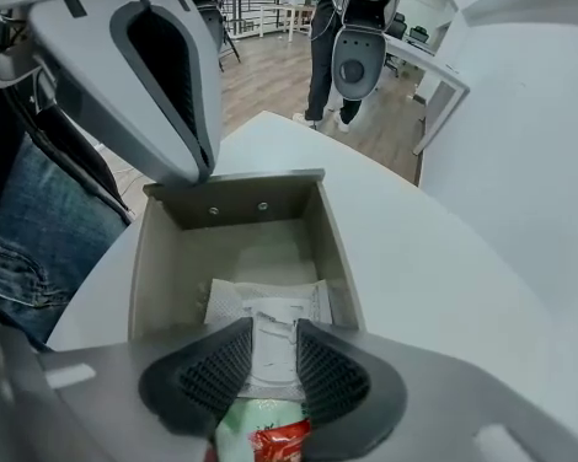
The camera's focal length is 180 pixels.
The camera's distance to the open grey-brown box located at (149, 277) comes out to 84 mm.
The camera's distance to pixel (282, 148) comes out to 193 mm.
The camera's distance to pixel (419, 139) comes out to 1576 mm.
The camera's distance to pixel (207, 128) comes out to 81 mm.
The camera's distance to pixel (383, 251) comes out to 156 mm.
